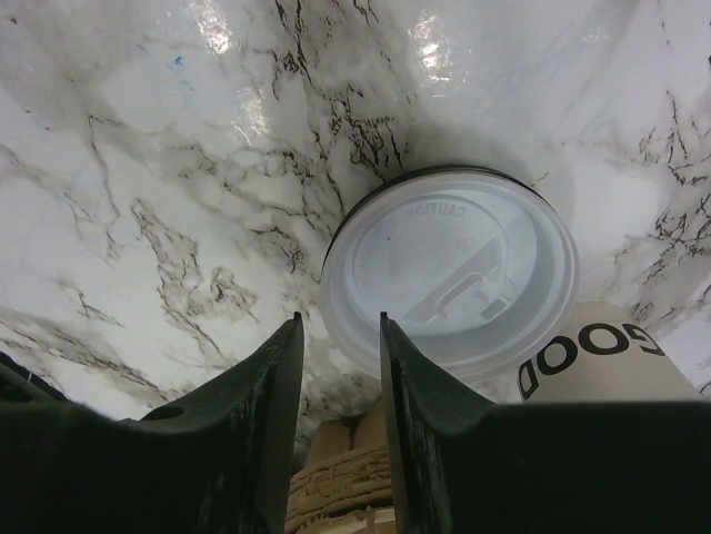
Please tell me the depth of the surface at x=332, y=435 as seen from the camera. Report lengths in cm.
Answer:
Roughly 25.5cm.
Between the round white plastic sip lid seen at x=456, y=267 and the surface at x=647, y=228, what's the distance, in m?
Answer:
Roughly 0.086m.
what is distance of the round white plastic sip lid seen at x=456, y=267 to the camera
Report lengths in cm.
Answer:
Roughly 16.5cm.
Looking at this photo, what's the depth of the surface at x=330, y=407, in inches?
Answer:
Roughly 10.2in.
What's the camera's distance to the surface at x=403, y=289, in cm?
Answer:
Roughly 17.0cm.
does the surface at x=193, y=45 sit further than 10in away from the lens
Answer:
No.
